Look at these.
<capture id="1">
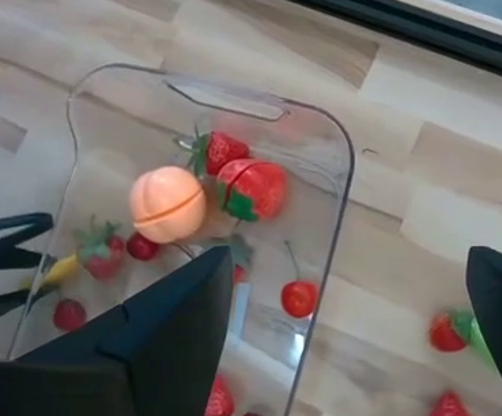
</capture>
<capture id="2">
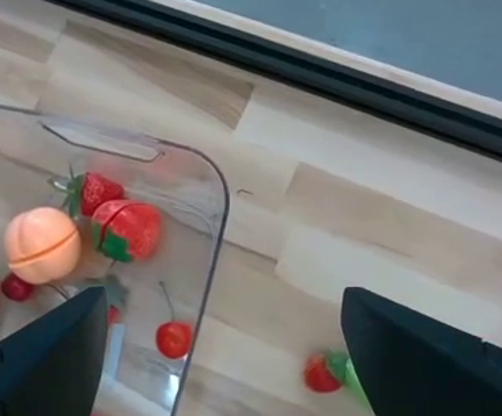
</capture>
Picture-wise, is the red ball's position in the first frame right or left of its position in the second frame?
right
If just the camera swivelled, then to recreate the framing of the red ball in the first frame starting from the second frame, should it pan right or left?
left
